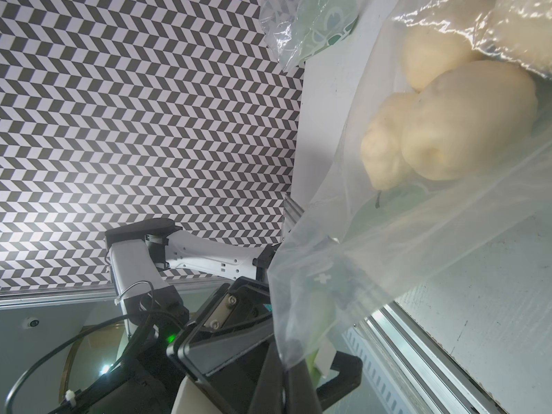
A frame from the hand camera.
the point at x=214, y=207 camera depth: 677 millimetres
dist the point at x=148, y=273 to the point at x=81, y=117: 394 millimetres
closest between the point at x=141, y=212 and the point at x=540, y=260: The point at x=540, y=260
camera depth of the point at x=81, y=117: 494 millimetres
